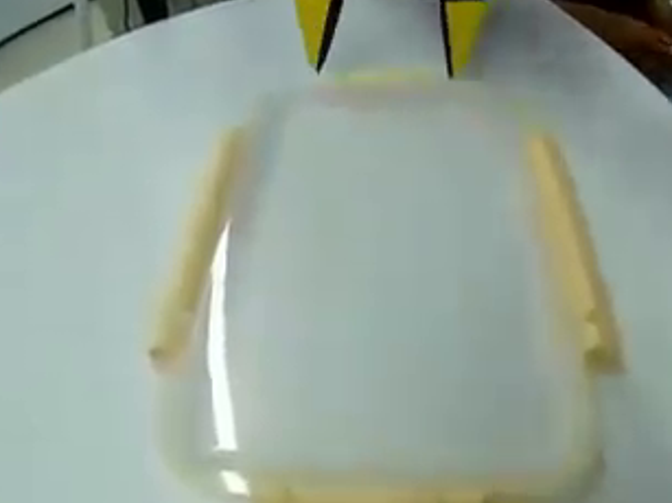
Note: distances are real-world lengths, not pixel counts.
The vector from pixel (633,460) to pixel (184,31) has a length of 41.1 cm.
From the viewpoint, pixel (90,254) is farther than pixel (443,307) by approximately 4.3 cm.
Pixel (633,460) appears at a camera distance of 10.9 cm.
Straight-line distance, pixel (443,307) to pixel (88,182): 20.1 cm.
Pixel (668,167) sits 18.3 cm from the camera.
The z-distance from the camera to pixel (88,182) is 23.2 cm.
